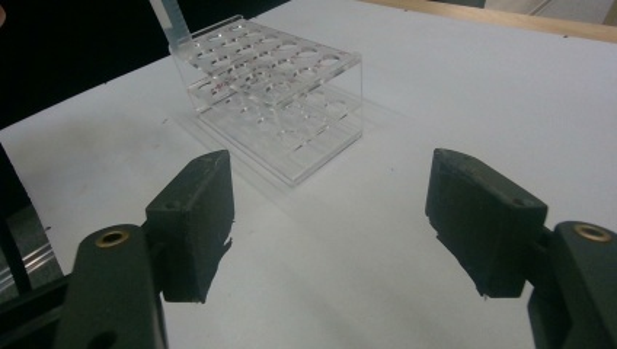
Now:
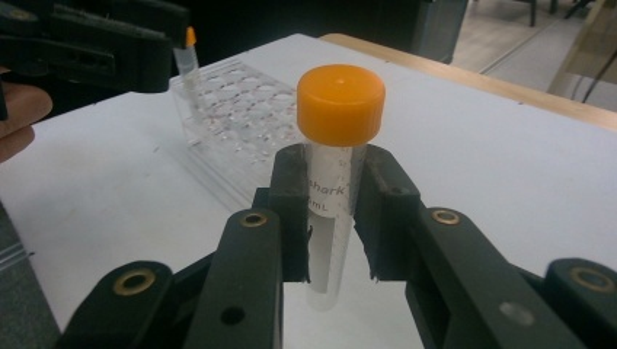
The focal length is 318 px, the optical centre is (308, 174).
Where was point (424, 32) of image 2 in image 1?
out of view
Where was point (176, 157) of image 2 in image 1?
[185, 126]
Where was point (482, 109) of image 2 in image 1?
[518, 48]
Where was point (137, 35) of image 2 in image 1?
moved
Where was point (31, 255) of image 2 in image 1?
[47, 229]
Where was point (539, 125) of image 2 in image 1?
[589, 58]
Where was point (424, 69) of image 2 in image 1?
[448, 14]
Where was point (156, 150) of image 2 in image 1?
[165, 121]
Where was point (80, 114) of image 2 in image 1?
[91, 93]
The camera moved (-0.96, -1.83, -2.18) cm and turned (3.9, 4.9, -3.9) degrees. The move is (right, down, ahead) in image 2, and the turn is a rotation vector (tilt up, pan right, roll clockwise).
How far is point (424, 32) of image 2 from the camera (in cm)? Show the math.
In image 1: out of view, so can't triangulate
Depth ≈ 153.6 cm
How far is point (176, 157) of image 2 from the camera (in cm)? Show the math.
In image 1: (185, 126)
Lens distortion: small
With the camera's turn undone = (185, 126) rotated by (-3.9, -4.9, 3.9) degrees = (157, 137)
Parallax in y = 137 − 157 = -20 px
Pixels from centre = 137 − 174 = -37 px
Depth = (focal length × move down − pixels from centre × move ahead) / parallax = (318 × (-1.83) − (-37) × (-2.18)) / (-20) = (-581.94 − 80.66) / (-20) = -662.6 / (-20) = 33.1 cm
